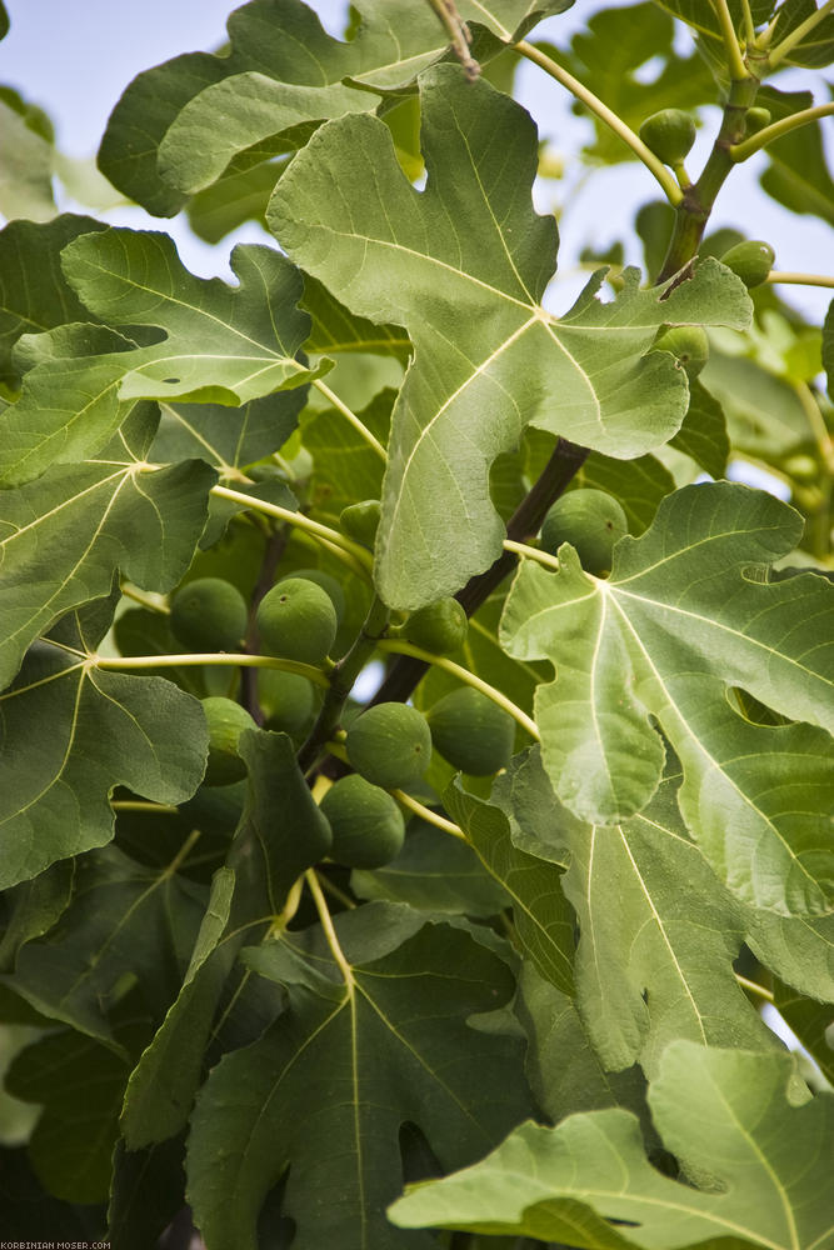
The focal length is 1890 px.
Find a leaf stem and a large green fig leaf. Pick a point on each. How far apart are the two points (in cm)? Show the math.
Leaf stem: at (213, 659), depth ≈ 79.8 cm
Large green fig leaf: at (478, 320), depth ≈ 74.4 cm
Gap across the image ≈ 17.4 cm
Depth gap = 79.8 - 74.4 = 5.4 cm
Distance = sqrt(gap across the image^2 + depth gap^2) = sqrt(17.4^2 + 5.4^2) = 18.2 cm
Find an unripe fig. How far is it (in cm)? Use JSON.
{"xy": [296, 621], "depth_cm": 78.9}
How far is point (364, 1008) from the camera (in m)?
0.79
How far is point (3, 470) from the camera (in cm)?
71.0
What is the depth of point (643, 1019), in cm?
71.0
